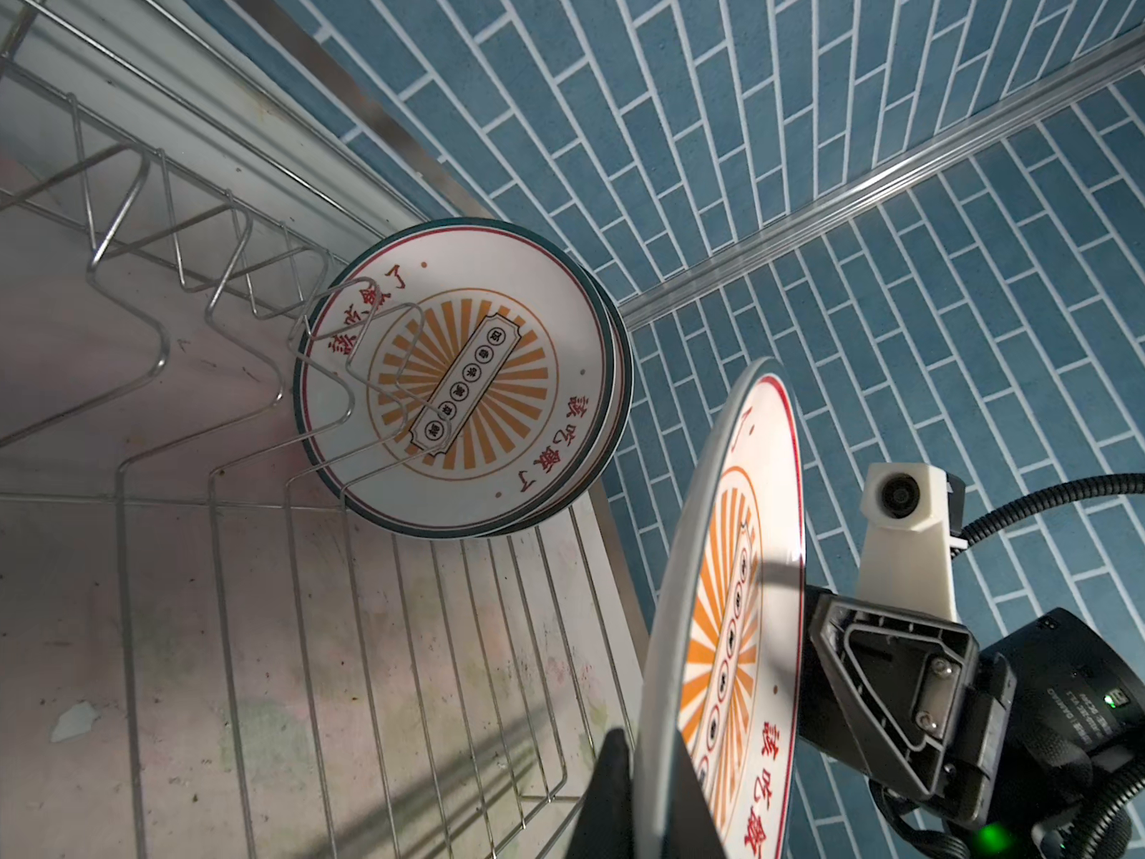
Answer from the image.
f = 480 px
Prompt: Could you work out how the plate at (479, 335) must move to reach the dish rack at (273, 678), in terms of the camera's left/right, up/down and forward/back? Use mm.
Response: 73 millimetres to the left; 166 millimetres down; 68 millimetres back

Prompt: Is the plate at (479, 335) narrow enough to fit between fingers that open to 400 millimetres?
Response: yes

